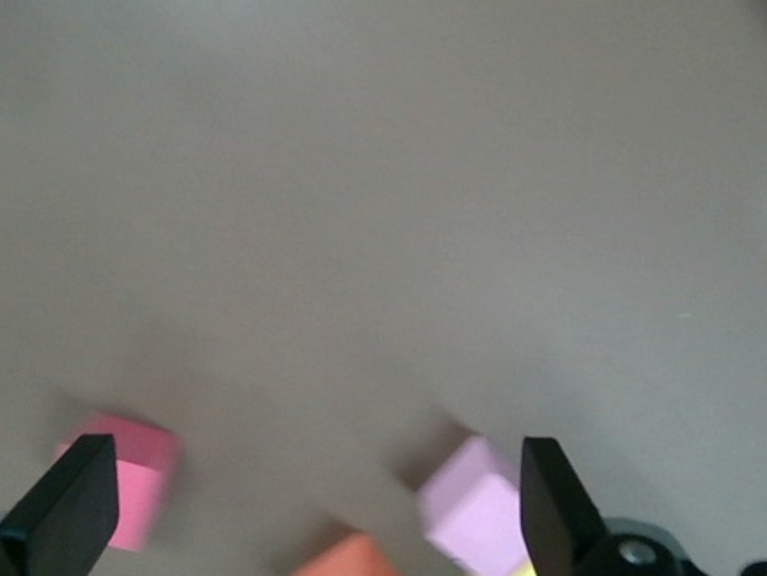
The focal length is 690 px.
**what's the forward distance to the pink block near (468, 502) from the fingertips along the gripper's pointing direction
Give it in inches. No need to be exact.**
approximately 11 in

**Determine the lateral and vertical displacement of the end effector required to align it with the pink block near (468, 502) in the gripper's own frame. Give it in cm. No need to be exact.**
8 cm to the right; 15 cm down

